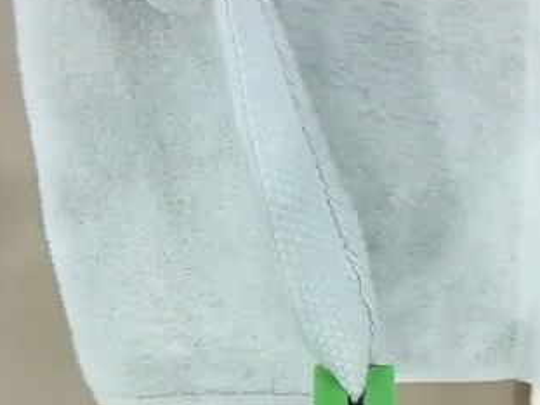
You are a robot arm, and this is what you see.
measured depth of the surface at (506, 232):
0.202 m
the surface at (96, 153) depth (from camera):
0.213 m
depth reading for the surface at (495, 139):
0.196 m
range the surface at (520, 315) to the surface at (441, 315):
0.028 m
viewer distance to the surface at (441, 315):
0.214 m
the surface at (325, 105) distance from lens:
0.204 m
